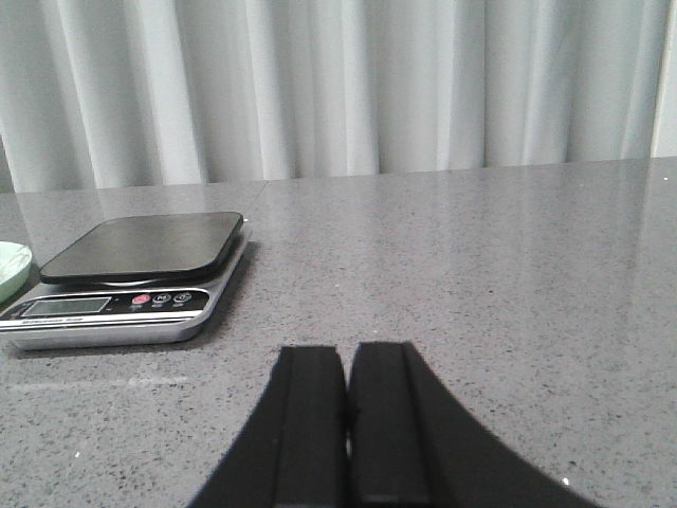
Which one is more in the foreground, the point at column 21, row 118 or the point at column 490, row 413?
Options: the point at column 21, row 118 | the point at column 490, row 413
the point at column 490, row 413
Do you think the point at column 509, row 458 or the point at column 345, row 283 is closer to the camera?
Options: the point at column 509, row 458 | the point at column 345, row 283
the point at column 509, row 458
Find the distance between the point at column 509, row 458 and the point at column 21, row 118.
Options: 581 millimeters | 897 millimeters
897 millimeters
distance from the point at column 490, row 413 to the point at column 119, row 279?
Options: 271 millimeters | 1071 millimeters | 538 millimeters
271 millimeters
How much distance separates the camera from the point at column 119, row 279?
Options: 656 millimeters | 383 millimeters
383 millimeters
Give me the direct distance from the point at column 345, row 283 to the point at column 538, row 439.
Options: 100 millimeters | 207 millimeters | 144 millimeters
207 millimeters
